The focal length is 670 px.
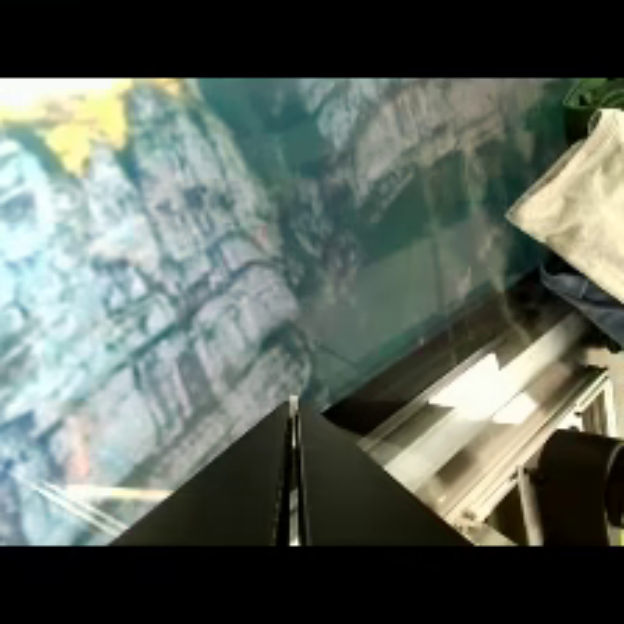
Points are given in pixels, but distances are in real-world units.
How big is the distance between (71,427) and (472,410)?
40.9 centimetres

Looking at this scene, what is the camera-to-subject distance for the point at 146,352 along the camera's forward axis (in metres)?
0.405

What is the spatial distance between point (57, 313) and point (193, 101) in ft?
0.511

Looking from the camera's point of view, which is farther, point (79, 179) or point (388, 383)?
point (388, 383)

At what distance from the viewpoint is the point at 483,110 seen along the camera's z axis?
0.634m

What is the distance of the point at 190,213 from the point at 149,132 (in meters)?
0.054

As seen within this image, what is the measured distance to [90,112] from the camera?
0.368 metres

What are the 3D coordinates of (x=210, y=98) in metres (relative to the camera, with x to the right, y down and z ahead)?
(-0.051, -0.141, 0.421)

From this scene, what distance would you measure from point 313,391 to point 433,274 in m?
0.176

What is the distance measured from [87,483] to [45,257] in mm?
131

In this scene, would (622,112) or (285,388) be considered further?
(622,112)

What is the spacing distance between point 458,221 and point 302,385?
9.49 inches

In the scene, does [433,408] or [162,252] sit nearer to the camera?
[162,252]

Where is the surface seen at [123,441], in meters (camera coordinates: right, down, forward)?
(-0.100, 0.071, 0.399)

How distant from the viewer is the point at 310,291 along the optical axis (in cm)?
49.7

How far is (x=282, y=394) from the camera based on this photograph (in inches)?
19.21

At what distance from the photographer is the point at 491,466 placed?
0.678 meters

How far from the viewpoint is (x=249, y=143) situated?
0.445 m

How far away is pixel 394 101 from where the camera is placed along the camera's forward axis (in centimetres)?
54.3

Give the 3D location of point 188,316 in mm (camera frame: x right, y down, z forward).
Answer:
(-65, -4, 424)

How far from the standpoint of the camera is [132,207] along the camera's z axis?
1.279 ft
